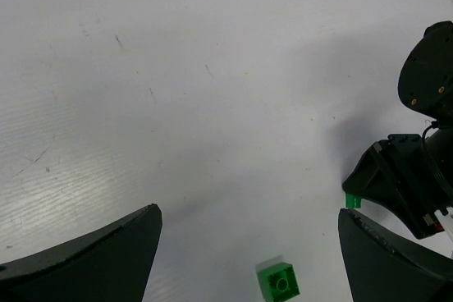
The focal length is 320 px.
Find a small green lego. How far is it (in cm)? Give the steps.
Location: (277, 281)
Edges: (272, 266), (284, 301)
Size in pixels = √((284 − 272)² + (301 − 266)²) = 37 px
Real size ≈ 3.6 cm
Depth = focal length × real size / size in pixels = 320 × 3.6 / 37 = 31.1 cm
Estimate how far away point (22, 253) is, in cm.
24.9
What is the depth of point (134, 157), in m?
0.292
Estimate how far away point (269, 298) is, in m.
0.316
